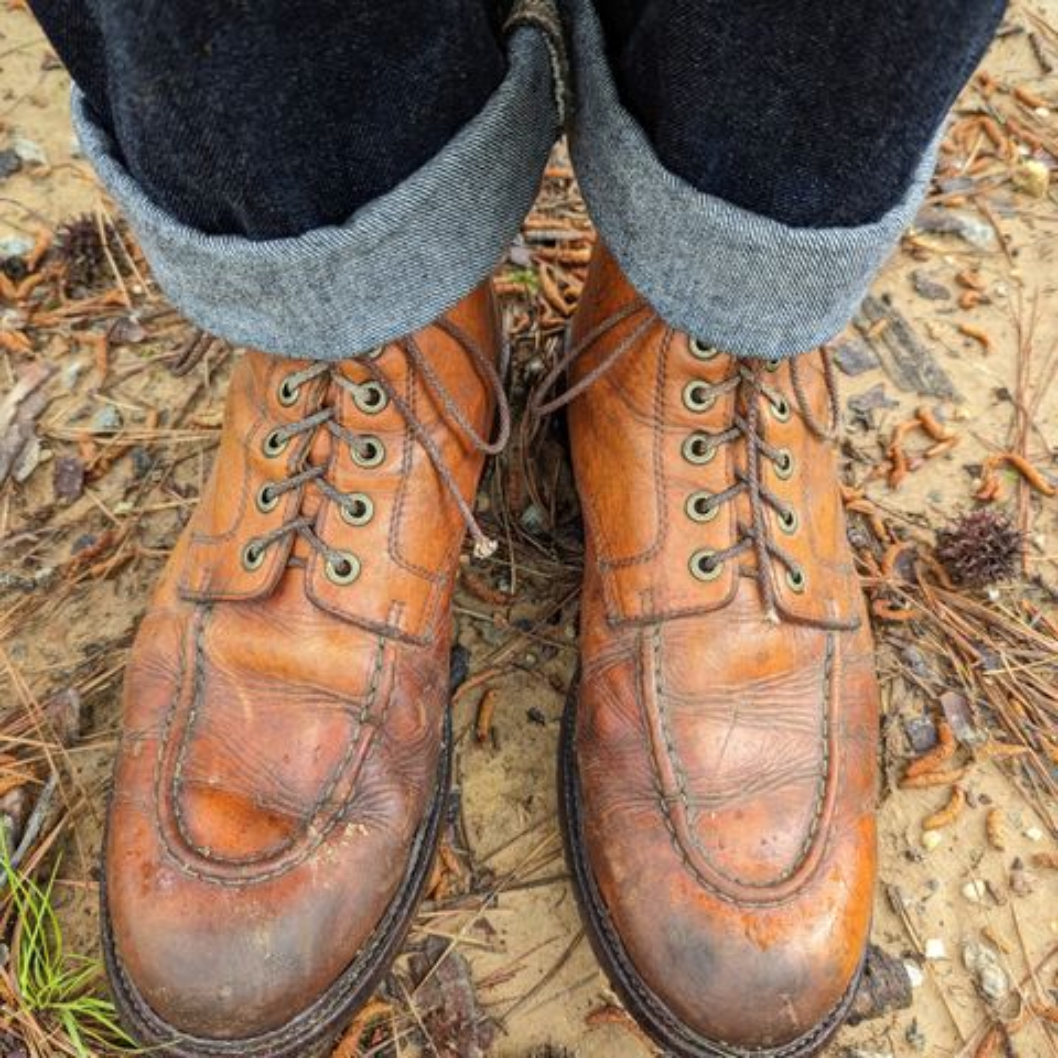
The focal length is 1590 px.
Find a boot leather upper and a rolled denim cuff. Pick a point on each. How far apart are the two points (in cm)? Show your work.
Boot leather upper: pixel (721, 679), depth ≈ 58.5 cm
Rolled denim cuff: pixel (364, 247), depth ≈ 51.2 cm
Offset in the image plane ≈ 19.1 cm
Depth offset = 58.5 - 51.2 = 7.3 cm
Straight-line distance = √(offset in the image plane² + depth offset²) = √(19.1² + 7.3²) = 20.4 cm
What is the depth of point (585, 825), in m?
0.60
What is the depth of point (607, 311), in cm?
63.5
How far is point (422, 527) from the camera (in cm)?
60.1
